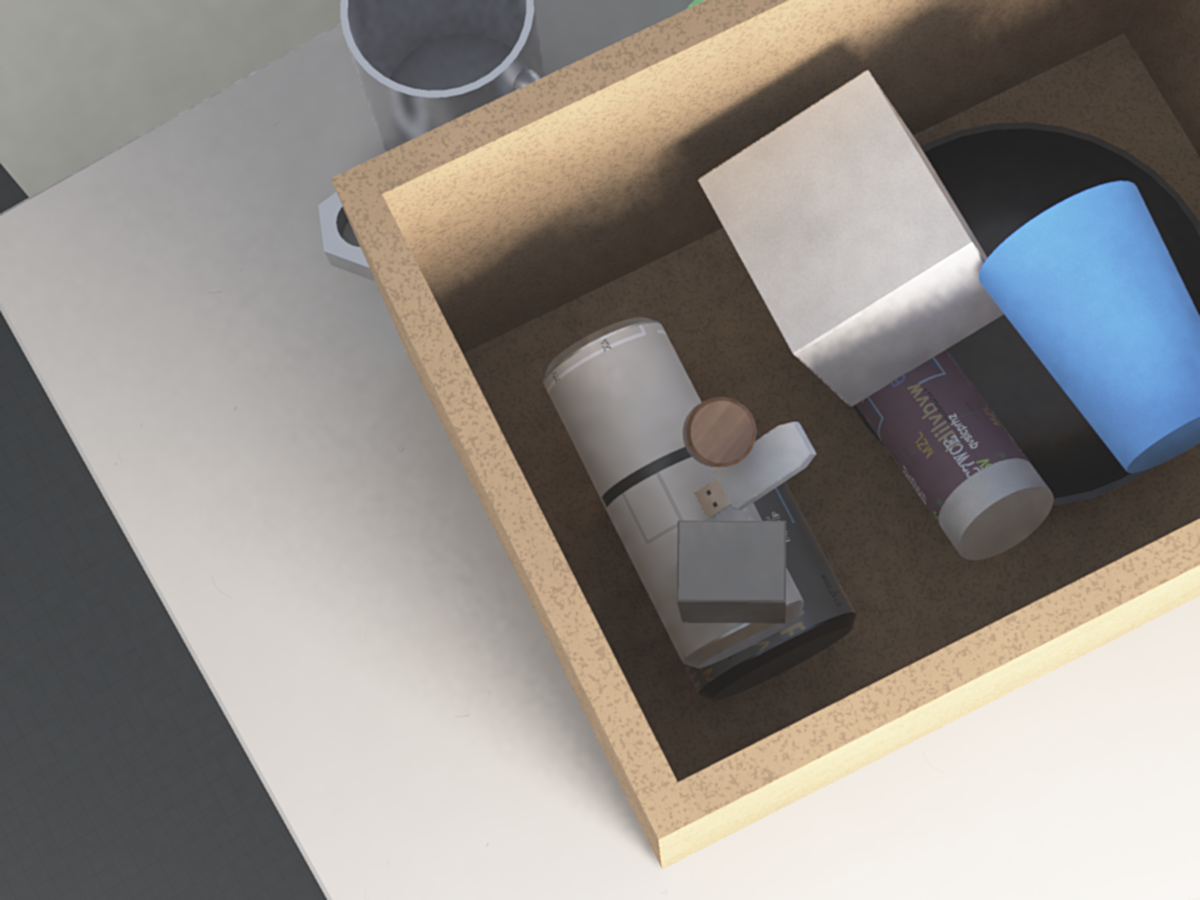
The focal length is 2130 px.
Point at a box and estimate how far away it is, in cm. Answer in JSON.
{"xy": [853, 241], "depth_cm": 80.3}
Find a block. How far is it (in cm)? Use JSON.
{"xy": [731, 571], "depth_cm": 76.8}
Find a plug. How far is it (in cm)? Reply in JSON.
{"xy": [757, 471], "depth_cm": 80.4}
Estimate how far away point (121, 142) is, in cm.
162.3
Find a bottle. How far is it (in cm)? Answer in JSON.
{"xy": [959, 458], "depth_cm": 83.6}
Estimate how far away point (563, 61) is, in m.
1.007
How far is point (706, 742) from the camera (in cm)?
92.6
